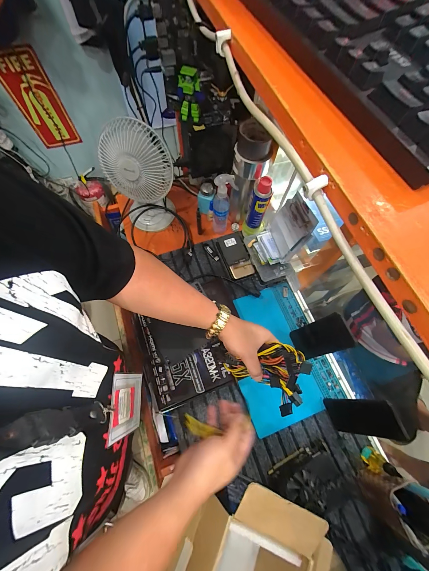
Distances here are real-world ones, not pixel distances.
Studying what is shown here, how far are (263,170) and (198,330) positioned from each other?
0.44 metres

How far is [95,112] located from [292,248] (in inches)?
45.95

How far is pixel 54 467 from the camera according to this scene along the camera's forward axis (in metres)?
0.23

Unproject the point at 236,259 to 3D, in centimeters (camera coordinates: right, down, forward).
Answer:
(7.0, -8.2, 68.8)

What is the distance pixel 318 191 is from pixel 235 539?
68.2cm

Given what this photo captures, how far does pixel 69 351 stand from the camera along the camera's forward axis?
249 mm

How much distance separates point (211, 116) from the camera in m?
0.61

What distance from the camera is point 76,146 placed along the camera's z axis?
1.15 m

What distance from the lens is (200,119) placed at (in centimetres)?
59.8

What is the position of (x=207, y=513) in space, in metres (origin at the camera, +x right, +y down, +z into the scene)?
(-0.011, 0.372, 0.361)

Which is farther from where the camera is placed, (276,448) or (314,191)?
(276,448)

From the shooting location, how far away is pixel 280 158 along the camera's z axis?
0.96 meters

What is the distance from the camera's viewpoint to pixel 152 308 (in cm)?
38.4

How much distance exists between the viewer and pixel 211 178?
79.7cm

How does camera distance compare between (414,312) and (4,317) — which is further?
(4,317)

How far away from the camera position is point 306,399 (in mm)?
584

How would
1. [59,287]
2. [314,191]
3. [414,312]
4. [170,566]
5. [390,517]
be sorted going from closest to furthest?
[414,312], [314,191], [59,287], [170,566], [390,517]

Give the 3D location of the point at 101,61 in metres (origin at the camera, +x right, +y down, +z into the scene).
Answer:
(-0.451, -0.895, 0.883)

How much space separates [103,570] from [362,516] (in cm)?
56.7

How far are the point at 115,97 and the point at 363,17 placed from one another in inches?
46.94

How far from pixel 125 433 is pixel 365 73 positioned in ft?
1.70

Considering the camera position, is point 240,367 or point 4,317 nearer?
point 4,317

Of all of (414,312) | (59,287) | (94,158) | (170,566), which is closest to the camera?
(414,312)
